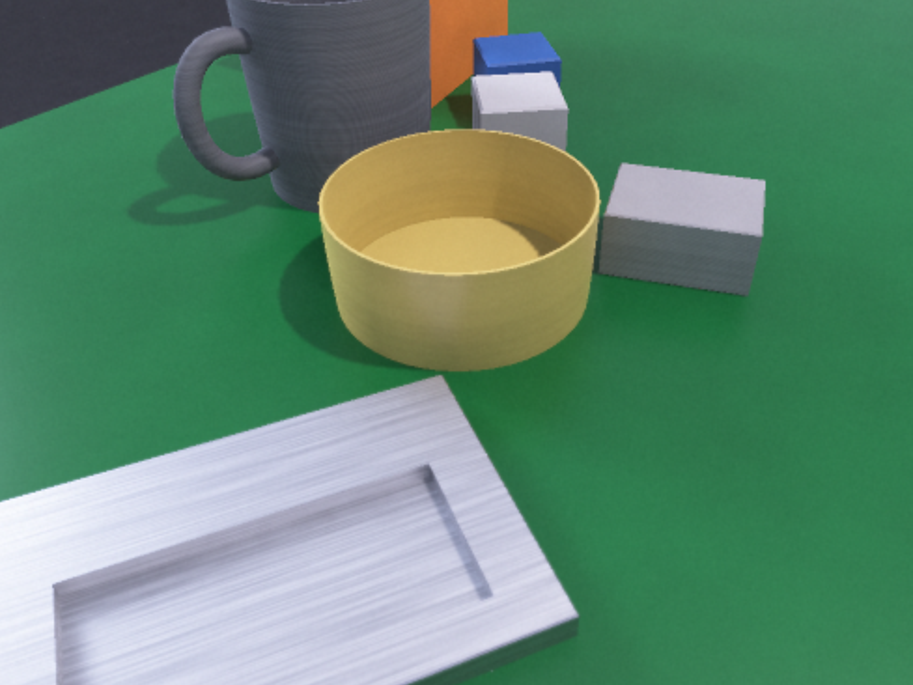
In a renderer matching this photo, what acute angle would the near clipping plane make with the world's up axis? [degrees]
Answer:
40
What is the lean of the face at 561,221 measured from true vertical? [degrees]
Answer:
3
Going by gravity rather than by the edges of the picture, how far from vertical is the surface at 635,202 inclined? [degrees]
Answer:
90
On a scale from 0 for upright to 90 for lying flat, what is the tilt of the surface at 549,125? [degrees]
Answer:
0
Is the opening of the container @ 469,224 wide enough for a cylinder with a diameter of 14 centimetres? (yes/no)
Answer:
no
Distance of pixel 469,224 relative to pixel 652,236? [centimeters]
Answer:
8
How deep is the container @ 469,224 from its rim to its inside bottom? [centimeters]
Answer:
4
